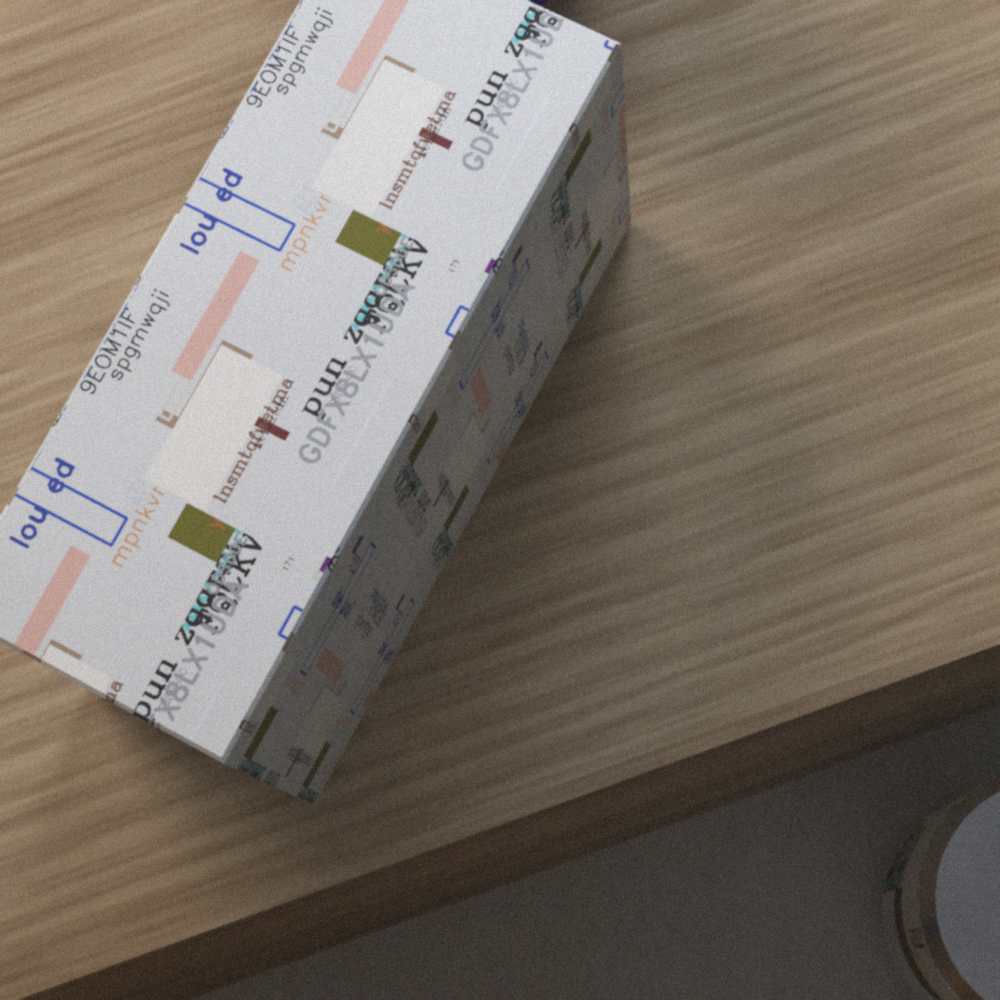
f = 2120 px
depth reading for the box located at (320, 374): 39.7 cm
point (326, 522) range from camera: 39.1 cm
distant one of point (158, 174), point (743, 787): Point (743, 787)
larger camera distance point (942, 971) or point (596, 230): Point (942, 971)
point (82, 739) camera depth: 48.9 cm
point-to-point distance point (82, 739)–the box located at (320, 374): 13.6 cm
